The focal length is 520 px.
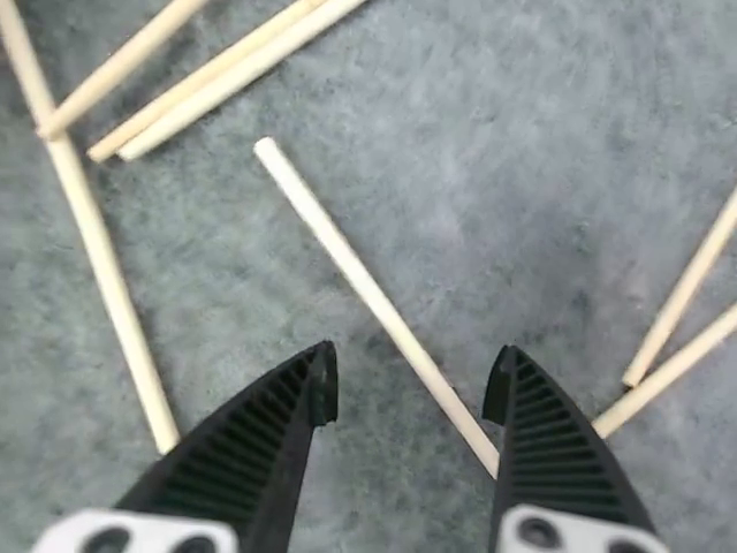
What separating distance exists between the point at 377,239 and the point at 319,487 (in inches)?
3.05

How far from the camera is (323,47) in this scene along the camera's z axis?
16.9cm

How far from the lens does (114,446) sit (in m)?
0.147

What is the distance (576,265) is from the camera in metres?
0.176

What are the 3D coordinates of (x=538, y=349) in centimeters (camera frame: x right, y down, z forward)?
(5.7, 2.5, 17.1)

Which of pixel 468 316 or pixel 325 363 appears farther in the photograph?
pixel 468 316

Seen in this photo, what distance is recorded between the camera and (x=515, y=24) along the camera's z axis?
0.180 m

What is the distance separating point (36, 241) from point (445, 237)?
122 mm

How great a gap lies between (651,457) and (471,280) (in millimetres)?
82

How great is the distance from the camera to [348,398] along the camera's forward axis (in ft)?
0.527

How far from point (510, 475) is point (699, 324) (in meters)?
0.127

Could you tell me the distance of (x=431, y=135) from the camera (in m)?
0.173

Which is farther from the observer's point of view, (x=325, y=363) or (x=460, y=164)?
(x=460, y=164)

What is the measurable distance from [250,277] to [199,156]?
1.59 inches

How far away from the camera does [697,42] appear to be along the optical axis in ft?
0.626

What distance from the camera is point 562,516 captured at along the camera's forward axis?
7.6 centimetres

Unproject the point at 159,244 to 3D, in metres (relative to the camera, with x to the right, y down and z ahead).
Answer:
(-0.061, -0.008, 0.157)

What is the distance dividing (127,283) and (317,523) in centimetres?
9.0

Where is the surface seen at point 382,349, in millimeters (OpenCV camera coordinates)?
(6, 24, 164)

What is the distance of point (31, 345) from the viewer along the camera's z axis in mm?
146
